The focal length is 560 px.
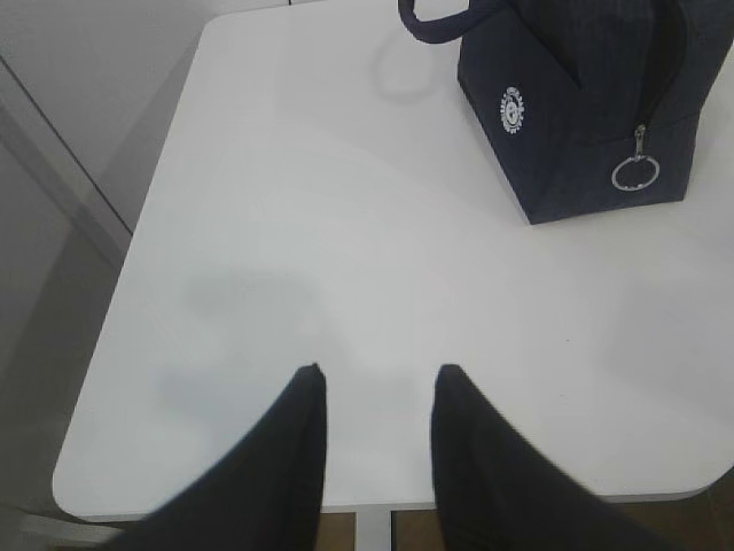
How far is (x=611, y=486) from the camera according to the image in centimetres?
32.0

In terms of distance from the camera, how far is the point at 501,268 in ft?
1.389

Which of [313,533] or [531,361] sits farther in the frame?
[531,361]

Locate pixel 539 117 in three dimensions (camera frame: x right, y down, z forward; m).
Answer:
(0.120, -0.096, 0.392)

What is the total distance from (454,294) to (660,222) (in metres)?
0.165

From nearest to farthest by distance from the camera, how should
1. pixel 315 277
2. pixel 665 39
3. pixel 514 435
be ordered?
pixel 514 435 < pixel 665 39 < pixel 315 277

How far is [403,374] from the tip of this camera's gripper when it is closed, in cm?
26.6

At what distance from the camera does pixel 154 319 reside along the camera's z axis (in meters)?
0.444

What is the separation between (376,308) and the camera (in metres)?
0.419

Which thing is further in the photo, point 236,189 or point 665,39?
point 236,189

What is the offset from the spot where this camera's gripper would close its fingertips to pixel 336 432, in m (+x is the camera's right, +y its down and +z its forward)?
(-0.022, 0.078, 0.245)

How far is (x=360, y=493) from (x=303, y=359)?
0.331 feet

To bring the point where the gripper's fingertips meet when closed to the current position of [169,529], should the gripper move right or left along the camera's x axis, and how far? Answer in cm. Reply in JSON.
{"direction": "left", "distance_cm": 2.5}

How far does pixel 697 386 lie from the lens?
347 millimetres

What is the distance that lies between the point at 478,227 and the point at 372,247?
3.41 inches

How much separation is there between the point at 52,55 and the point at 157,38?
5.29 inches

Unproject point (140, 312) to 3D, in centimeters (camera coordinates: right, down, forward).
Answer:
(-18.0, 4.5, 45.0)

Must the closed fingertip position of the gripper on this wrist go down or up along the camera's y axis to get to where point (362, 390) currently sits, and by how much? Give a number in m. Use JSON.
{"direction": "down", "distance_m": 0.055}

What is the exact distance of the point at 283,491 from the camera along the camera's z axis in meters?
0.073

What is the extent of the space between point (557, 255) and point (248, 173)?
0.289 meters

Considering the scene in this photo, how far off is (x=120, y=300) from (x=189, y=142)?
192mm

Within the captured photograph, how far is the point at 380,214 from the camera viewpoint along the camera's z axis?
476mm

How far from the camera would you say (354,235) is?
18.32 inches

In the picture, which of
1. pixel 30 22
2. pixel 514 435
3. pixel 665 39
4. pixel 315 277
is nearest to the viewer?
pixel 514 435

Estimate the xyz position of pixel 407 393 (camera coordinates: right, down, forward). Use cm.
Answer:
(2.7, 9.0, 37.3)

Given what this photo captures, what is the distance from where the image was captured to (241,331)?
424 millimetres

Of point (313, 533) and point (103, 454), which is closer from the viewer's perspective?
point (313, 533)
